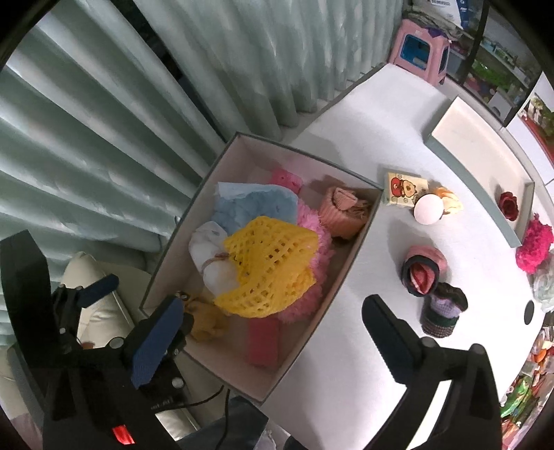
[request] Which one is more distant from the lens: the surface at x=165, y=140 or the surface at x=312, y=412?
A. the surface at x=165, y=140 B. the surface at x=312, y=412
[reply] A. the surface at x=165, y=140
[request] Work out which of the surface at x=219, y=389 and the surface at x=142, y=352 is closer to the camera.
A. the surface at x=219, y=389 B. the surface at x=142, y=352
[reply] B. the surface at x=142, y=352
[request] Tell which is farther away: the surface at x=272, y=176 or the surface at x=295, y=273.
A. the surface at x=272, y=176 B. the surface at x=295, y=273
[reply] A. the surface at x=272, y=176
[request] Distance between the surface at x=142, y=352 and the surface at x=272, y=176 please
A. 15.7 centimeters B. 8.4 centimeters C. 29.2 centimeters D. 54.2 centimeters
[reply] C. 29.2 centimeters
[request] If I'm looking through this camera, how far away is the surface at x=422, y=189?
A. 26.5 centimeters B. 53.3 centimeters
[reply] A. 26.5 centimeters
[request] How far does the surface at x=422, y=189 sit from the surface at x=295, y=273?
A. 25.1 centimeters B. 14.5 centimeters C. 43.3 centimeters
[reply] A. 25.1 centimeters
